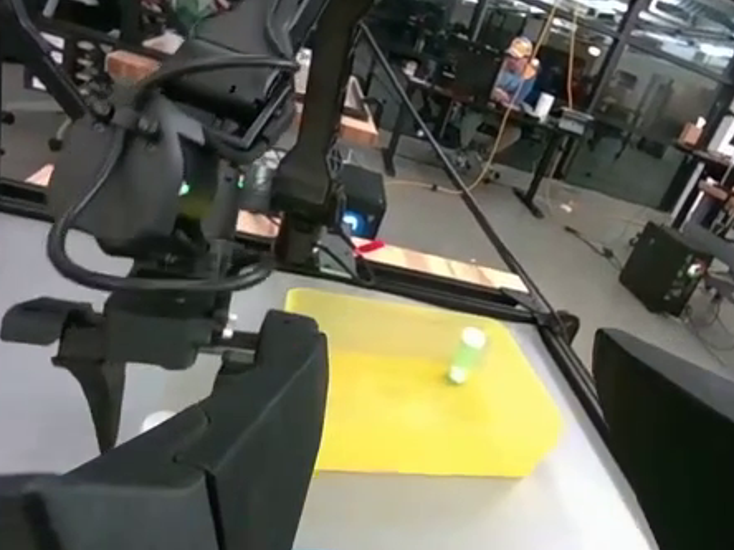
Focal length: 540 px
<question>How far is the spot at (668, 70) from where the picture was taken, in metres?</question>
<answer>Estimated at 4.374 m.</answer>
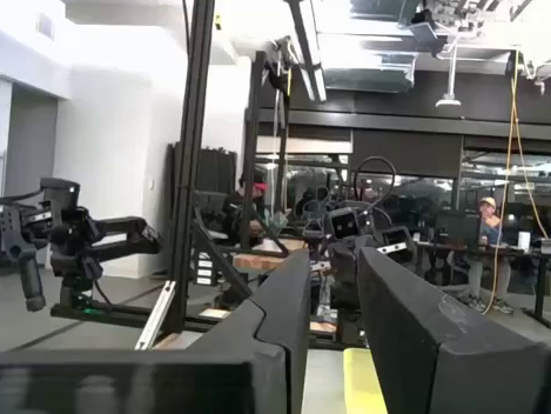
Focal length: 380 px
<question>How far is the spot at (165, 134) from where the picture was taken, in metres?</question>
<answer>Estimated at 4.365 m.</answer>
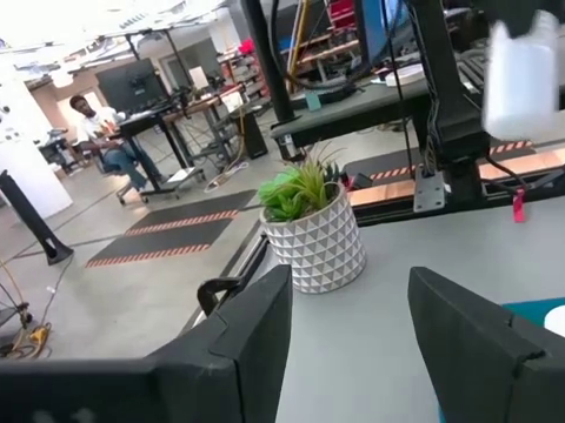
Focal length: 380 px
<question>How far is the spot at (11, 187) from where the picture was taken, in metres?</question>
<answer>Estimated at 3.597 m.</answer>
